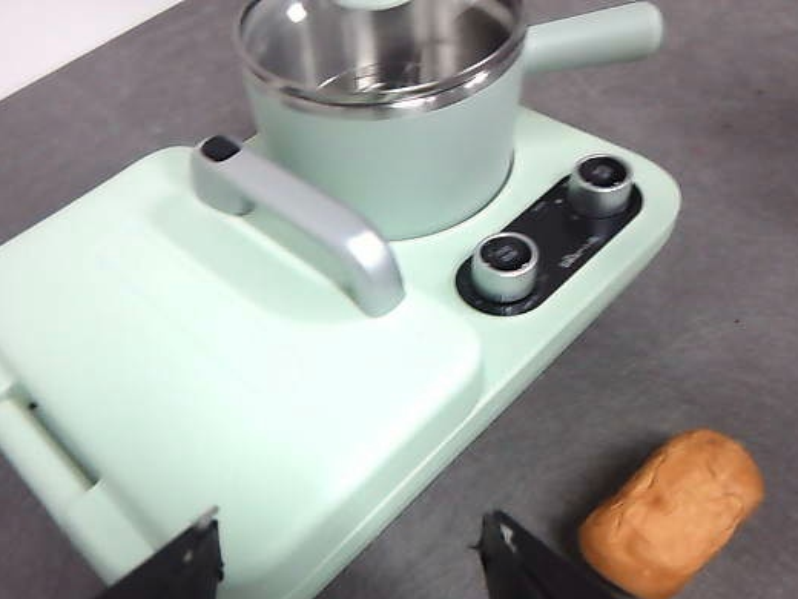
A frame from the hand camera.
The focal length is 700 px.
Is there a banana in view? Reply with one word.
No

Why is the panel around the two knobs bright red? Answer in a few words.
It's black, not red.

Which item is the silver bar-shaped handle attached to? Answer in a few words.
The flat mint-green lid.

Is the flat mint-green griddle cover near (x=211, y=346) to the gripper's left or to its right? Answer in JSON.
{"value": "left"}

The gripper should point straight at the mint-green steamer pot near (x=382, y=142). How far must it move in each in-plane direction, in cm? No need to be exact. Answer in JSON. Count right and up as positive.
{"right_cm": 2, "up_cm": 6}

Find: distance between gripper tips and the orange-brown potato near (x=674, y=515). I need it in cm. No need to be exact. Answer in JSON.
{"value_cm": 23}

